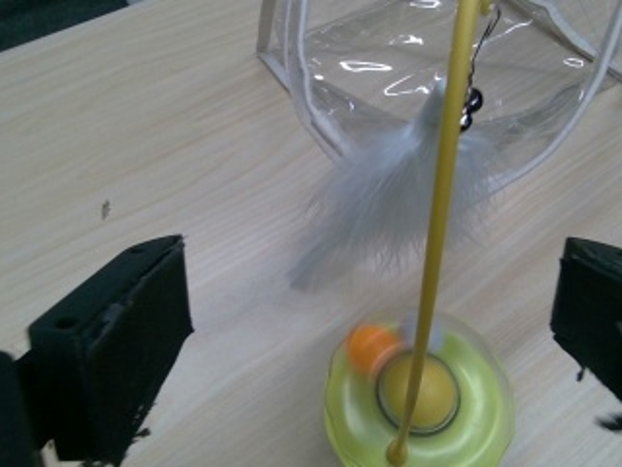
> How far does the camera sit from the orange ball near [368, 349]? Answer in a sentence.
In camera coordinates, the orange ball near [368, 349] has a depth of 7.9 in.
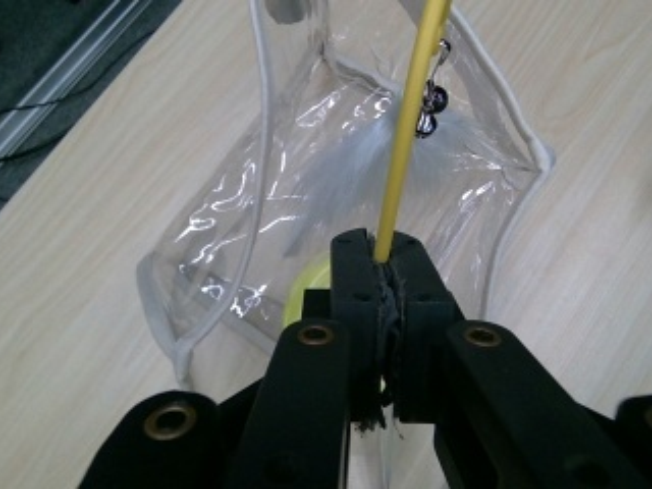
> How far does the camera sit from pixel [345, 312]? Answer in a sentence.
In camera coordinates, pixel [345, 312] has a depth of 3.4 in.
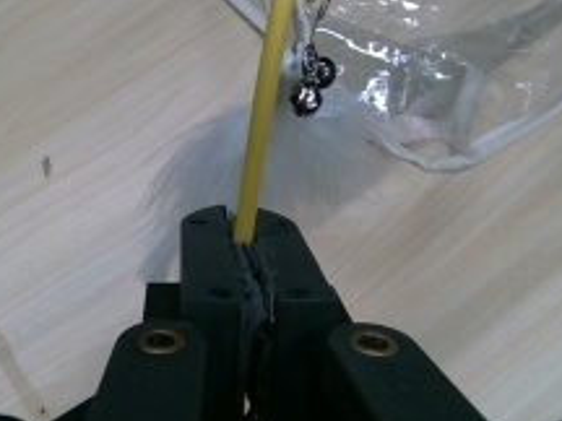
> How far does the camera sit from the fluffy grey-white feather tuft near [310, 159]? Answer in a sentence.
In camera coordinates, the fluffy grey-white feather tuft near [310, 159] has a depth of 14.1 in.
